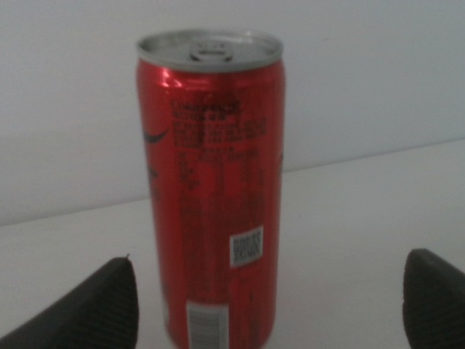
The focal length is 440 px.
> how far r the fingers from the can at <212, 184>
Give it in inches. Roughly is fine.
2in
